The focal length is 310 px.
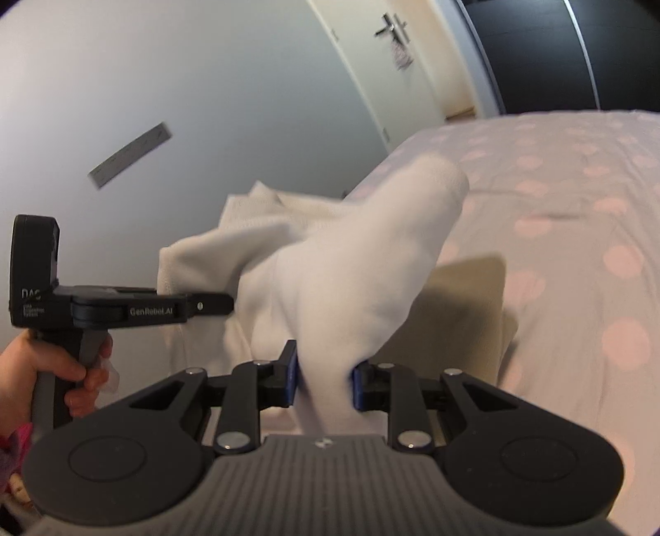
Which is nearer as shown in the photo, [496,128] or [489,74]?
[496,128]

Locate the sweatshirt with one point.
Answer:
(371, 264)

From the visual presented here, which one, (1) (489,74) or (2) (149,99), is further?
(1) (489,74)

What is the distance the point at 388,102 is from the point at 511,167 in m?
1.489

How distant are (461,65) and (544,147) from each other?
1.289 metres

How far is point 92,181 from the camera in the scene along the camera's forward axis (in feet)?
3.296

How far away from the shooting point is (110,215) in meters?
1.093

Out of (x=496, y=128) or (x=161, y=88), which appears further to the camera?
(x=161, y=88)

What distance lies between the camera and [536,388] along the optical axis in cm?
25.9

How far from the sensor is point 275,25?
4.589 ft

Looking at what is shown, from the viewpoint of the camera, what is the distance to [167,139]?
119.8 centimetres

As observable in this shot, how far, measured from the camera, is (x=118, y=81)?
37.66 inches

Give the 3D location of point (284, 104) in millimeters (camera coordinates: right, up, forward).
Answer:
(-246, 1006, 1571)

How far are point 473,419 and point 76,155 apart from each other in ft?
4.971

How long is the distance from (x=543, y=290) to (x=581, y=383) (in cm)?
15.1

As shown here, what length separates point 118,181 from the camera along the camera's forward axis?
1.093 m

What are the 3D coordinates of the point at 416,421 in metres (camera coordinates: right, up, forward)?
(0.020, -0.033, 0.064)

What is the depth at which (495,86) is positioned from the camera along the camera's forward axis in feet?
4.670

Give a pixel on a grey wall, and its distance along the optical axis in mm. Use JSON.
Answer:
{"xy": [124, 103], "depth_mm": 1012}
